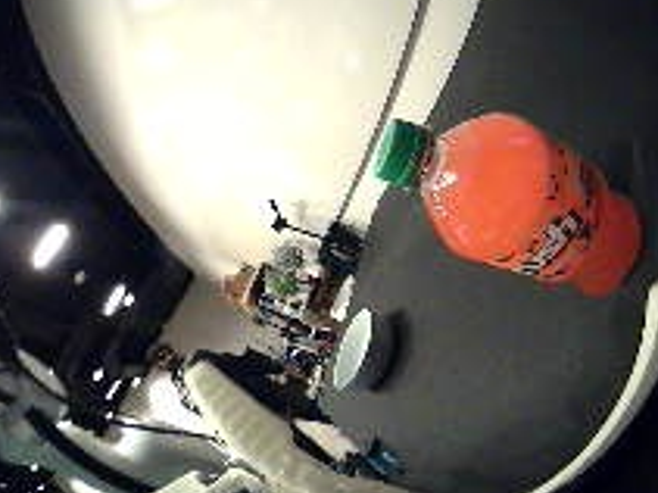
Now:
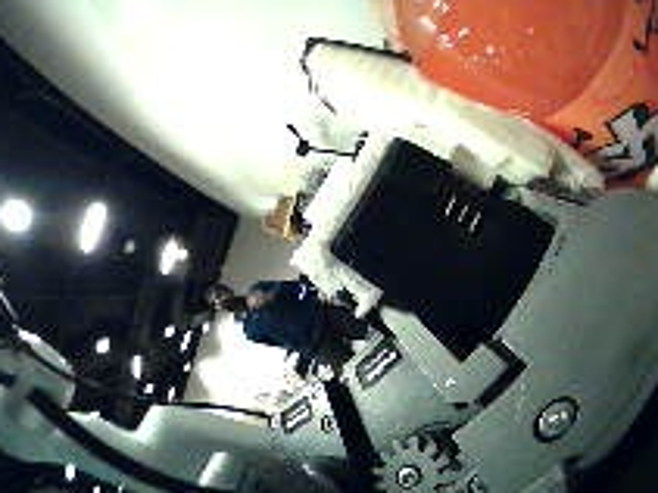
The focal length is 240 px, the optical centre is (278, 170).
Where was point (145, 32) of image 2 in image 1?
[166, 85]
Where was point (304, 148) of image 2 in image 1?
[280, 224]
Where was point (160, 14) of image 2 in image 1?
[186, 75]
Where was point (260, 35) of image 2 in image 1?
[267, 121]
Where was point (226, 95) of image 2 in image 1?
[220, 160]
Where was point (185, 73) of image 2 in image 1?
[190, 131]
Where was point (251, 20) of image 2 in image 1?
[263, 106]
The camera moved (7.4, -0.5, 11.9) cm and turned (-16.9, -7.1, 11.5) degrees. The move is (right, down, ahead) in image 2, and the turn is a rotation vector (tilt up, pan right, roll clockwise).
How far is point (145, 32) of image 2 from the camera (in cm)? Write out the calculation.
In image 1: (166, 85)
Lens distortion: too large to triangulate
Depth ≈ 100.0 cm
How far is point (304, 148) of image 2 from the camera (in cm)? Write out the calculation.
In image 1: (280, 224)
Lens distortion: small
Corrected for the turn = (280, 224) rotated by (16.9, 7.1, -11.5) degrees = (313, 148)
Shift in x = 313 - 304 = 9 px, too small to triangulate
Depth ≈ 138.6 cm
